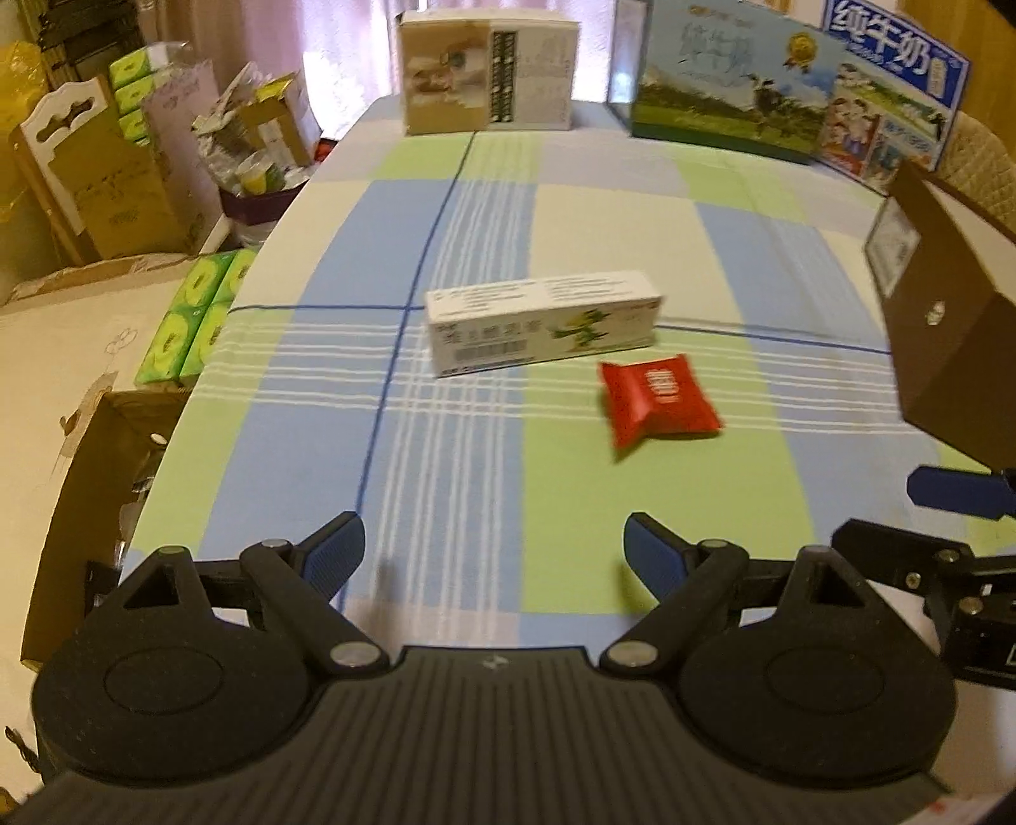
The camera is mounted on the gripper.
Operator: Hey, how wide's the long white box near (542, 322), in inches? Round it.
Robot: 2 in.
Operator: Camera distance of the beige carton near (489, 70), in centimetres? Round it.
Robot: 40 cm.
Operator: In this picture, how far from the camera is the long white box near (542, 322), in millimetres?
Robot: 238 mm.
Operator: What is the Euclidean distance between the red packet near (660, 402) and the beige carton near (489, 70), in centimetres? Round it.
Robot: 40 cm.
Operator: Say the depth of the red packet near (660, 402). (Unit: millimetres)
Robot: 216 mm.
